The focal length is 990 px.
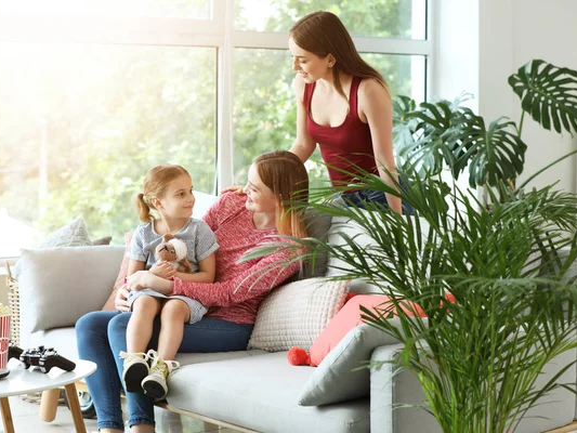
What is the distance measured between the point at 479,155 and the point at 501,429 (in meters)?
2.93

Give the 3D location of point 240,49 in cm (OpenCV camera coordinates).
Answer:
(-26, -92, 541)

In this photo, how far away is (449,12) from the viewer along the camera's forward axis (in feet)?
19.8

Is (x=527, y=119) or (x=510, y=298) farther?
(x=527, y=119)

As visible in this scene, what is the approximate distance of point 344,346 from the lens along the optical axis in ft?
8.39

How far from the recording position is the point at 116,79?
16.8 feet

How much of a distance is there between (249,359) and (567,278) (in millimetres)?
1052

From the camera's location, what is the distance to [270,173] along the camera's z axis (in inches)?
133

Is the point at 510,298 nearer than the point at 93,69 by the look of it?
Yes

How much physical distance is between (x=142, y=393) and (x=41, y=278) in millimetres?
822

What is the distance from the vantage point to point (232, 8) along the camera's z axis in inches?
209

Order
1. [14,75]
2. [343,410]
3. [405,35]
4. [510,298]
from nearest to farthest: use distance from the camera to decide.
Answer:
[510,298]
[343,410]
[14,75]
[405,35]

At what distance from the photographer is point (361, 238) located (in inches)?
132

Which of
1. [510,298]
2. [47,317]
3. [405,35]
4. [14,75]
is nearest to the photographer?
[510,298]

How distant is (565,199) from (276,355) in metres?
1.27

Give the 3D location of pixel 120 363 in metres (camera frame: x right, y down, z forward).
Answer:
(-0.54, 0.47, 3.19)

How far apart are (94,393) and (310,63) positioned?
4.59 ft

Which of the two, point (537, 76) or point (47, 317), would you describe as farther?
point (537, 76)

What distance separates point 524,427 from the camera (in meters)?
2.86

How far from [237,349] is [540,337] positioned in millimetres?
1385

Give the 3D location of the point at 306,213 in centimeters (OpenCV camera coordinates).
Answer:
(7, -1, 351)

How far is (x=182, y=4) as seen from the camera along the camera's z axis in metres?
5.21

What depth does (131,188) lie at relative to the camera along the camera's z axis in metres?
5.17
